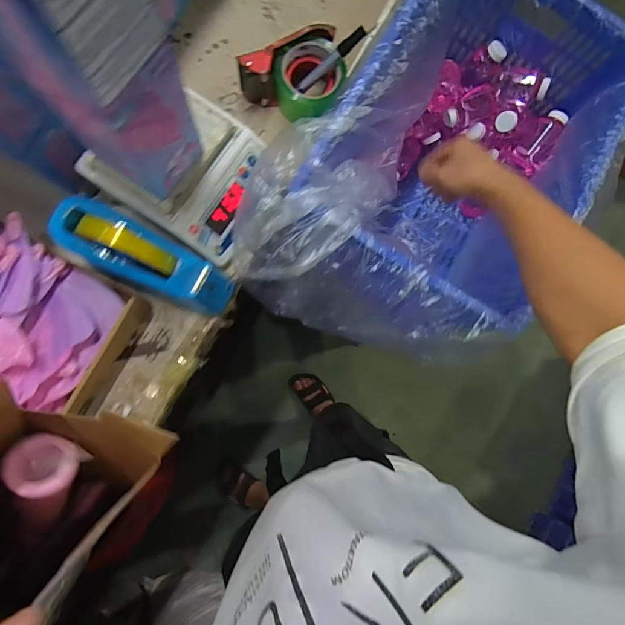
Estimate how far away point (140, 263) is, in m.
0.418
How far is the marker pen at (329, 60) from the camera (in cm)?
51.3
